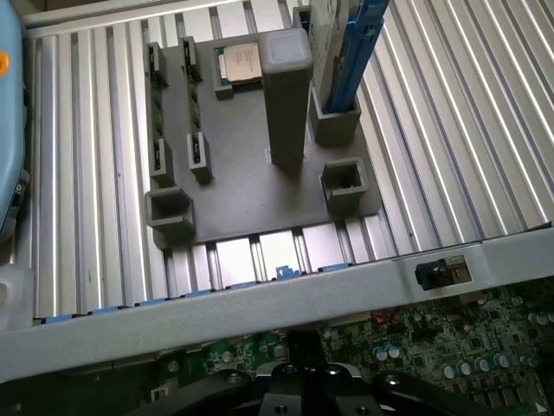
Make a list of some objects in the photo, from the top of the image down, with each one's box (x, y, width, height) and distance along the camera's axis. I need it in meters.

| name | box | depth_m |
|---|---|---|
| blue plastic tool | [330, 0, 59, 113] | 0.216 |
| gray rectangular block | [258, 29, 55, 137] | 0.190 |
| green circuit board | [0, 278, 554, 138] | 0.254 |

